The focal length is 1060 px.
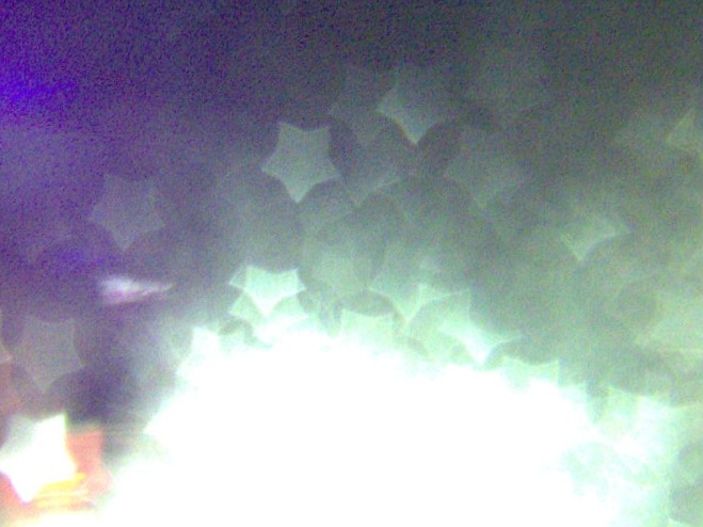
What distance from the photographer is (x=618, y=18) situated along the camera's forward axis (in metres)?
1.31

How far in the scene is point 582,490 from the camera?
184 inches

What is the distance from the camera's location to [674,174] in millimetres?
67428

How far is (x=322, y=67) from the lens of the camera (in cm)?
126

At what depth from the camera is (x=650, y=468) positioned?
4.04 metres

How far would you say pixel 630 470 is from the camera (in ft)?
14.3

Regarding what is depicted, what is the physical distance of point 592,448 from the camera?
4484mm

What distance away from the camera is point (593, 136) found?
221 ft
